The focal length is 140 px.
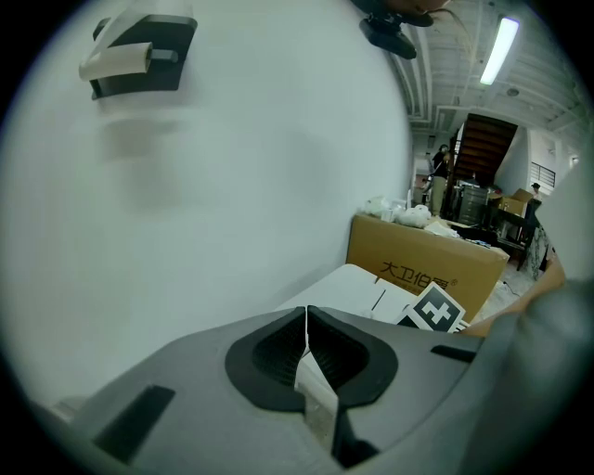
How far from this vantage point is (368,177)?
2.608 ft

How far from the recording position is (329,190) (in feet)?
1.759

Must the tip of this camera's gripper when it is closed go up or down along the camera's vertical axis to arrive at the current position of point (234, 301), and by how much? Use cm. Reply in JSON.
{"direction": "down", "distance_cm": 12.3}

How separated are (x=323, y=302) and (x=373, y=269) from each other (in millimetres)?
482

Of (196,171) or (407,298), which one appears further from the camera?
(407,298)

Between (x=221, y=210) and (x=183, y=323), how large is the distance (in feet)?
0.951

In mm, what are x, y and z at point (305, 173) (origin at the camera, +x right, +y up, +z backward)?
(18, 205, -420)

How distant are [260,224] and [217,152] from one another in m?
0.196

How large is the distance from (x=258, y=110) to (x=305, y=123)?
16.6cm

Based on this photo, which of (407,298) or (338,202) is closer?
(407,298)

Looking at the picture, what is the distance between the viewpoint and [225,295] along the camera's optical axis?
32.3 centimetres

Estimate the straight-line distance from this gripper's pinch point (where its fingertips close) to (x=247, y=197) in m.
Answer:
0.281

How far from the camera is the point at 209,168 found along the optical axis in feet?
0.753

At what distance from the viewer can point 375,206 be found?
0.714 m

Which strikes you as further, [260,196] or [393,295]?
[393,295]

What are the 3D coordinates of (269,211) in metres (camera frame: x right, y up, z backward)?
(-0.082, 0.071, -0.365)

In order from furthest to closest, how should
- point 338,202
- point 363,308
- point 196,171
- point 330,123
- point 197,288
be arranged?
1. point 338,202
2. point 330,123
3. point 363,308
4. point 197,288
5. point 196,171

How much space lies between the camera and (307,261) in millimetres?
546

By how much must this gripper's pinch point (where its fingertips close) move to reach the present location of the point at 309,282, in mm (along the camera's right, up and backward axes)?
(33, -146, -489)

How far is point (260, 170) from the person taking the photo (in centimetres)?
31.3

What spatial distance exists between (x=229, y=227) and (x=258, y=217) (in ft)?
0.255

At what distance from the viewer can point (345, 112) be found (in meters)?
0.482

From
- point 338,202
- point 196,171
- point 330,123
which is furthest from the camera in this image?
point 338,202

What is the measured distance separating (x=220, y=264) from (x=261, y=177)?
0.232 meters

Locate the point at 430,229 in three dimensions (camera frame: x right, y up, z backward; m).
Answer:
(0.593, 0.036, -0.503)

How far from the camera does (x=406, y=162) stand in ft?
6.919

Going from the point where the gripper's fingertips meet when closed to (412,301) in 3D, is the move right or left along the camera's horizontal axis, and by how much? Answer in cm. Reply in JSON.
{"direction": "right", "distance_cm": 35.7}
